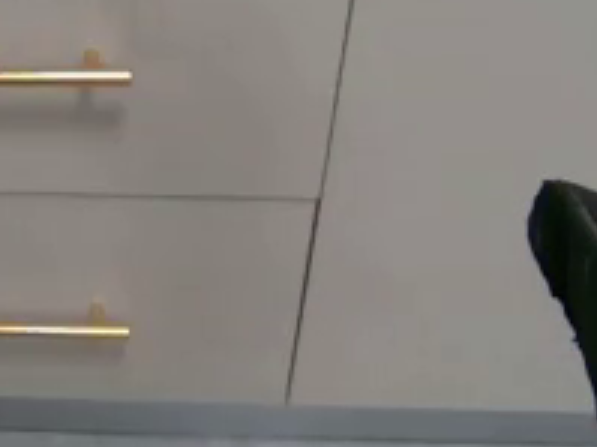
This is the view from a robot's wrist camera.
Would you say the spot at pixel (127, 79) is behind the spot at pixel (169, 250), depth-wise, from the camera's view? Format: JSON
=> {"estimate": false}
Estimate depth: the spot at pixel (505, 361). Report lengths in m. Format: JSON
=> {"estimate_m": 0.86}
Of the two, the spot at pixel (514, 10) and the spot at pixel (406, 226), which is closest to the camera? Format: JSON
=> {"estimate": "spot at pixel (514, 10)"}
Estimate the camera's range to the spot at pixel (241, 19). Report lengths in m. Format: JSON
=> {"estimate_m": 0.60}
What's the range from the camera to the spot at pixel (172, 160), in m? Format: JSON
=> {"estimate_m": 0.66}
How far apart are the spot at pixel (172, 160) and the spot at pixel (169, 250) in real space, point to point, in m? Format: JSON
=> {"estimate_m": 0.09}
